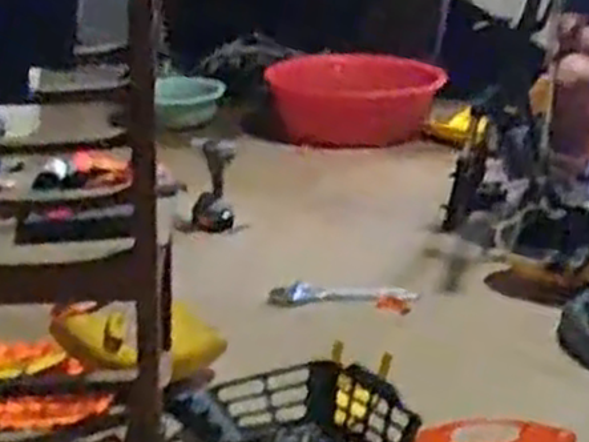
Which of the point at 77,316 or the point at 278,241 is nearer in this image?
the point at 77,316

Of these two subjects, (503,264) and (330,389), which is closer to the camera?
(330,389)

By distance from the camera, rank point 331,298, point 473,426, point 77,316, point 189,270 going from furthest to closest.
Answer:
point 189,270, point 331,298, point 77,316, point 473,426

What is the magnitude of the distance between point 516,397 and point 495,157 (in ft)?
2.895

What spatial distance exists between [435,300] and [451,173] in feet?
1.492

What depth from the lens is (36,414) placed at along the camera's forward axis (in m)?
1.735

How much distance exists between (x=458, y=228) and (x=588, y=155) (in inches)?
23.25

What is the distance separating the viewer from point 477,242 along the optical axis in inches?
97.86

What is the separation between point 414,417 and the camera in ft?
5.164

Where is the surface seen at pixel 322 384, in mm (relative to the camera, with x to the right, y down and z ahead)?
(49, 285, 1731)

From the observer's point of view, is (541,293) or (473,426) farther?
(541,293)

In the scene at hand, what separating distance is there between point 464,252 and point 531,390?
70.1 cm

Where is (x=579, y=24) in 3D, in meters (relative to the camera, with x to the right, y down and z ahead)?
(0.759, -0.524, 2.658)

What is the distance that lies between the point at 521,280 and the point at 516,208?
0.822 feet

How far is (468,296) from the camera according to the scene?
223.7 centimetres

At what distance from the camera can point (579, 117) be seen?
2.782 meters

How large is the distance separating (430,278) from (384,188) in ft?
0.980

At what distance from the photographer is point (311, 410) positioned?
5.624 ft

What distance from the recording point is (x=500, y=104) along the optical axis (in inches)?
97.15

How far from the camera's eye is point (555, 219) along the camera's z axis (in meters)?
2.372

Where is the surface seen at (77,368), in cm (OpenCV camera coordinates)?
(-39.9, 27.0, 180.5)

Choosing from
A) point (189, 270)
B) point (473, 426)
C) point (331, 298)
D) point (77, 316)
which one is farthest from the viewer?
point (189, 270)

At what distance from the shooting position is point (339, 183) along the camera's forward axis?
256.1 centimetres
